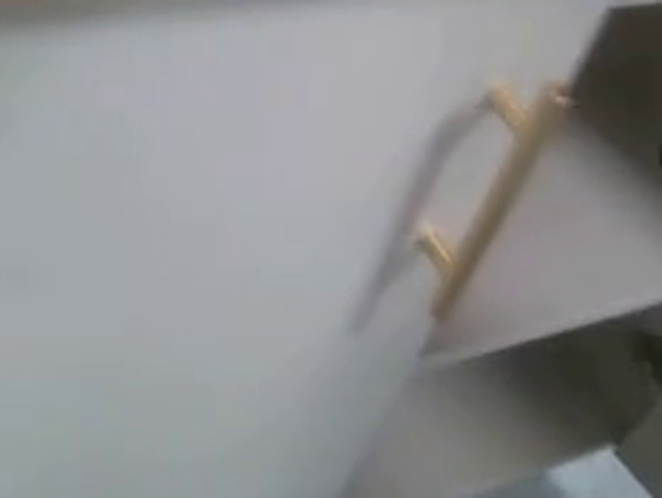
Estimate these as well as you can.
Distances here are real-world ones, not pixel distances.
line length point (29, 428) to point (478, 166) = 22.1 cm
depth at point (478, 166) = 39.4 cm
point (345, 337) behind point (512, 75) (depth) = 12.9 cm
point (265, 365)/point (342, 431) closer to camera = point (265, 365)
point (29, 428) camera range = 39.2 cm
